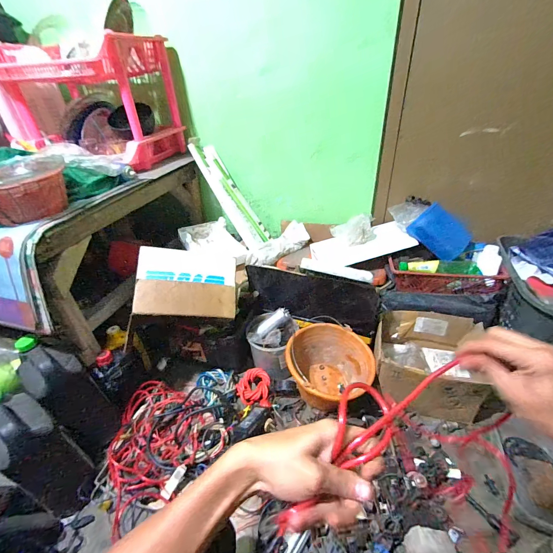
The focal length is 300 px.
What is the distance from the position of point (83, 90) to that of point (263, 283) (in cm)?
102.0

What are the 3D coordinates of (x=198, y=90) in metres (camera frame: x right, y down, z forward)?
(-0.278, -0.659, 1.051)

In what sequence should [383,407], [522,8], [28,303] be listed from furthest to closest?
[522,8]
[28,303]
[383,407]

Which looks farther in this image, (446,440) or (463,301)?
(463,301)

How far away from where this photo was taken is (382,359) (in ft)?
2.58

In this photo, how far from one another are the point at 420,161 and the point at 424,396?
31.08 inches

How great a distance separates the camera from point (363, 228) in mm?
966

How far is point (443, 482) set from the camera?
70.9 centimetres

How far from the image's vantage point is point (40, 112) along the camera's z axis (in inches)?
40.10

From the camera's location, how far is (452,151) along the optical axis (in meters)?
1.00

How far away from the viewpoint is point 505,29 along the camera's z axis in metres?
0.83

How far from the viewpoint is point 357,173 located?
1.07 meters

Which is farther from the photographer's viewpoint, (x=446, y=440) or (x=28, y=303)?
(x=446, y=440)

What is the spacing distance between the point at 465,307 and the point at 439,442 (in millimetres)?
402

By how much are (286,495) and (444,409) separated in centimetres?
75.5

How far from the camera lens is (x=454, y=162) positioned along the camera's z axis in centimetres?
99.9

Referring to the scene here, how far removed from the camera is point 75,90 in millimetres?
1108

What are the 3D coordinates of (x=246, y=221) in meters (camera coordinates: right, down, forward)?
(-0.116, -0.214, 1.139)

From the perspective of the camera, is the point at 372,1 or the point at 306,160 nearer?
the point at 372,1

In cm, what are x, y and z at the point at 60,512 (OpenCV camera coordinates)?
(-50.3, 54.8, 68.9)

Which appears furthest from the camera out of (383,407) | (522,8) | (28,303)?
(522,8)

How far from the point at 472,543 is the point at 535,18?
1282 mm

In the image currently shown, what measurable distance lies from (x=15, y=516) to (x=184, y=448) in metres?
0.35
